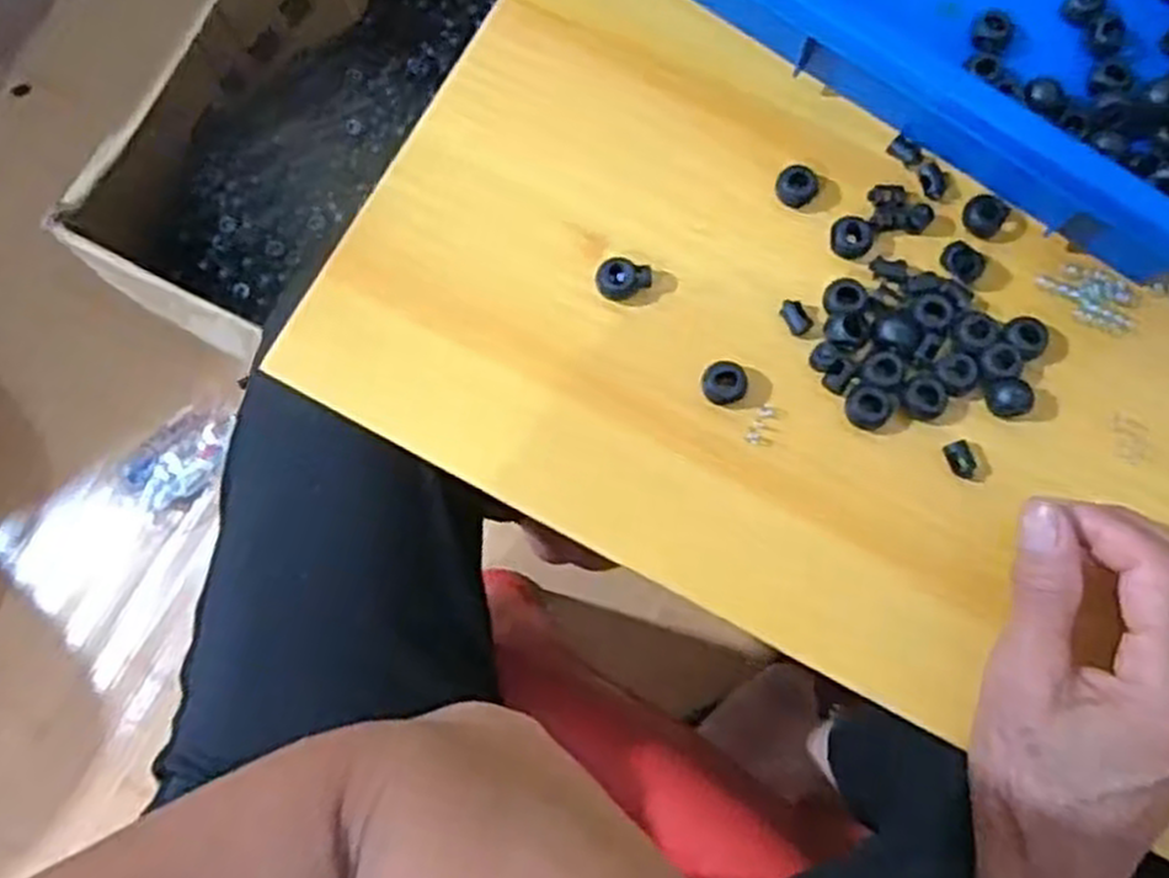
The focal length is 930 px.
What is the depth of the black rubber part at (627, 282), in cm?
36.9
